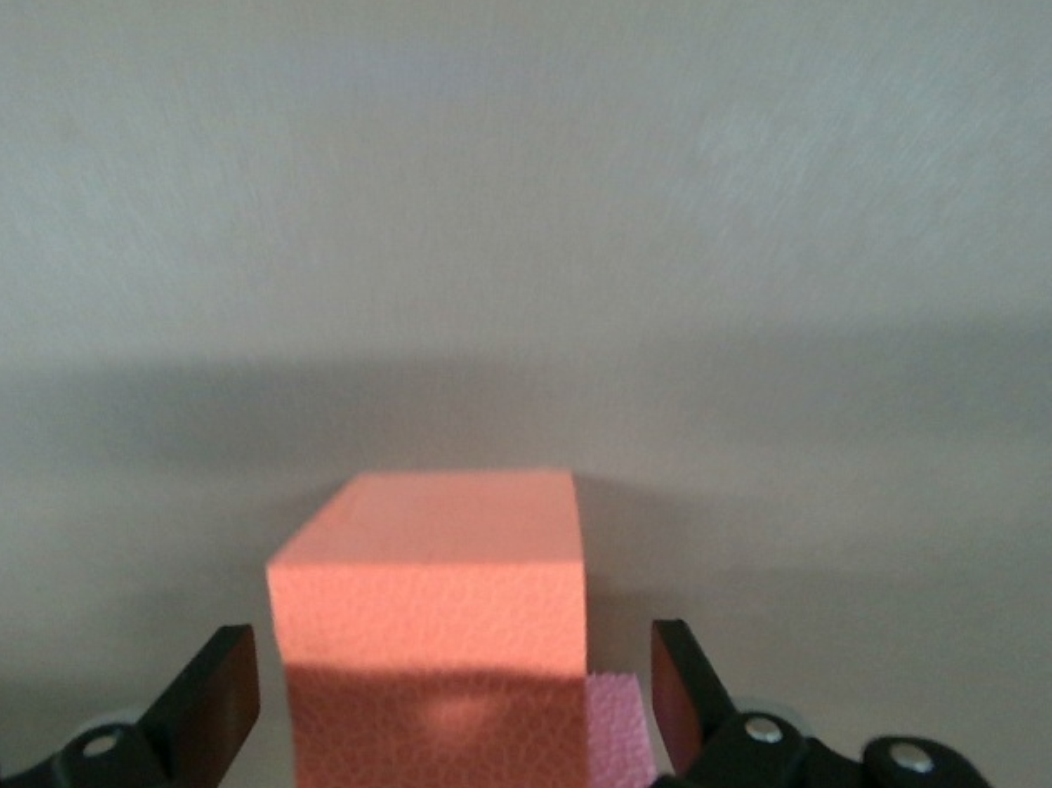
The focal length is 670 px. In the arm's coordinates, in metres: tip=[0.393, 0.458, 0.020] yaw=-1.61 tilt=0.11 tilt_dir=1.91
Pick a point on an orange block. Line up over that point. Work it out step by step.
Orange block: pixel (429, 646)
Where the gripper would land: (456, 630)
Gap right in the picture ≈ 0.001 m
Gap up in the picture ≈ 0.017 m (measured parallel to the ground, though from here the point appears below the landing spot)
Picture right, in the arm's axes = (cos(yaw), sin(yaw)) = (cos(-1.61), sin(-1.61)) = (-0.039, -0.999)
Picture up, in the arm's axes = (-sin(yaw), cos(yaw)) = (0.999, -0.039)
Move = gap right × picture right + gap up × picture up = 0.001 × (-0.039, -0.999) + 0.017 × (0.999, -0.039) = (0.017, -0.002) m
Goal = tip + move = (0.393, 0.458) + (0.017, -0.002) = (0.410, 0.456) m
Distance to move = √(0.017² + (-0.002)²) = 0.017 m
Lined up before moving (within 0.02 m)? 0.017 < 0.02, so yes
